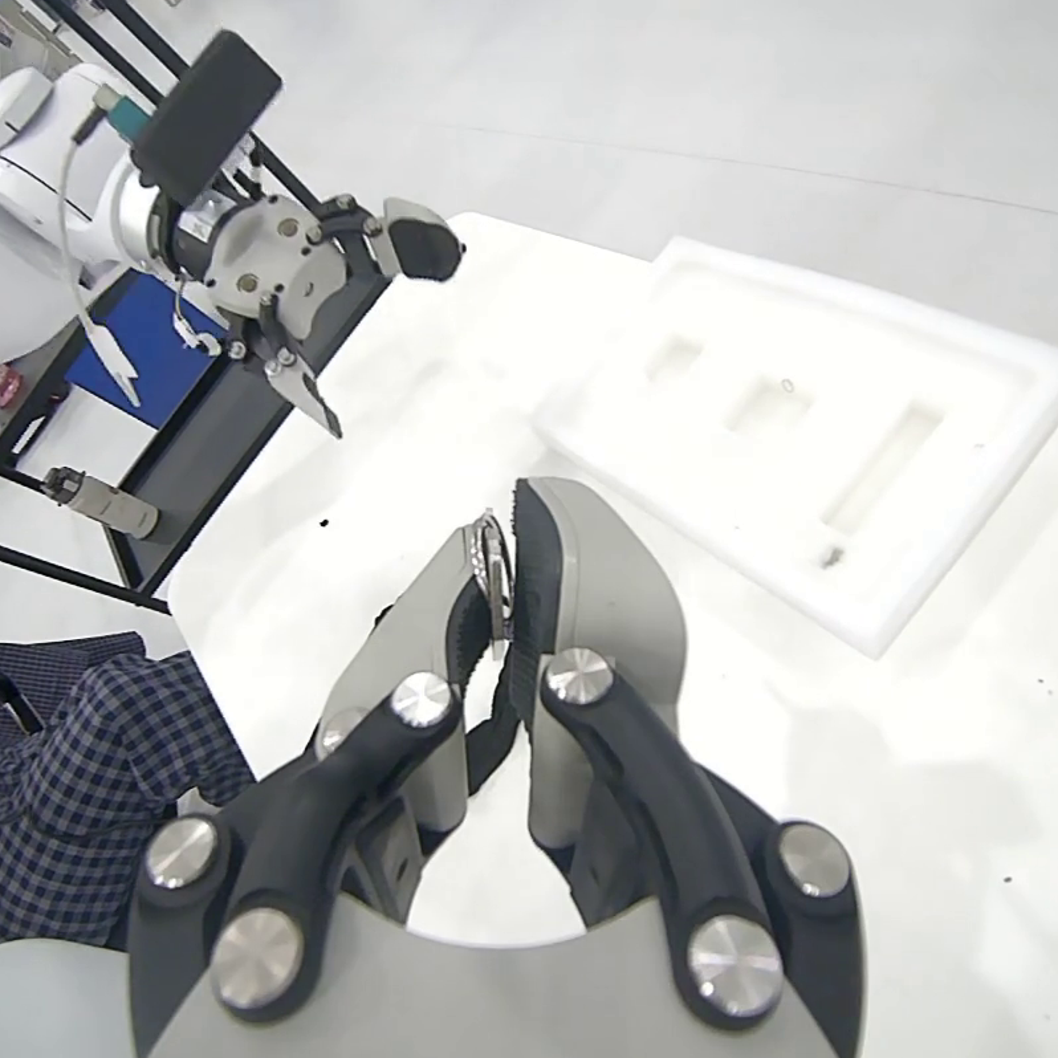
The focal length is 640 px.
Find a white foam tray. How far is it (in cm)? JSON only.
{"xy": [833, 435], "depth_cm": 40.7}
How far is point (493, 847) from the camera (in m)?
0.445
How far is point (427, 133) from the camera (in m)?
2.115
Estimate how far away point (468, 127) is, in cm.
199.4
